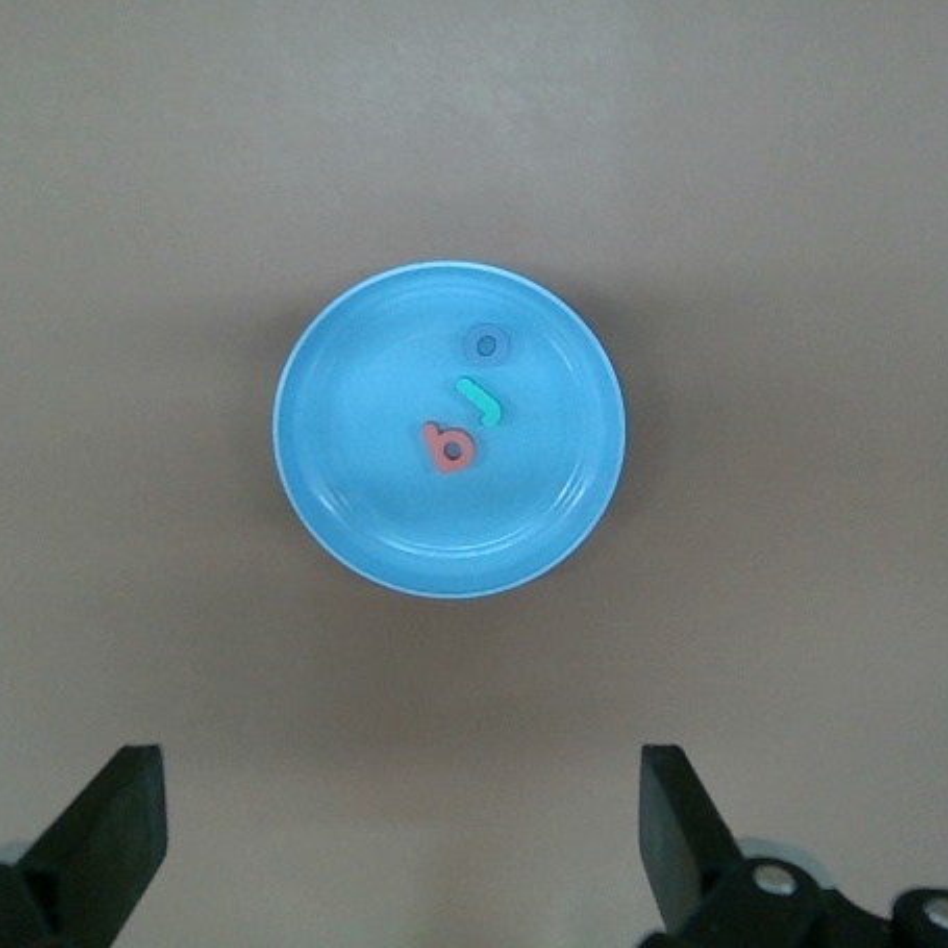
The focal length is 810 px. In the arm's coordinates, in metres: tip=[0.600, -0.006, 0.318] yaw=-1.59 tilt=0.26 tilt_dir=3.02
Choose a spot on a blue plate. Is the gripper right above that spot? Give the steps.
Blue plate: at (453, 415)
Spot straight below the gripper: (452, 377)
Offset right in the picture ≈ 0.000 m
Offset up in the picture ≈ -0.022 m
Picture right, in the arm's axes = (cos(yaw), sin(yaw)) = (cos(-1.59), sin(-1.59)) = (-0.019, -1.000)
Picture up, in the arm's axes = (-sin(yaw), cos(yaw)) = (1.000, -0.019)
Move = offset right × picture right + offset up × picture up = 0.000 × (-0.019, -1.000) + (-0.022) × (1.000, -0.019) = (-0.022, 0.000) m
New position = tip + move = (0.600, -0.006) + (-0.022, 0.000) = (0.578, -0.006) m
Distance to move = √((-0.022)² + 0.000²) = 0.022 m
Lined up (within 0.02 m)? 0.022 ≥ 0.02, so no
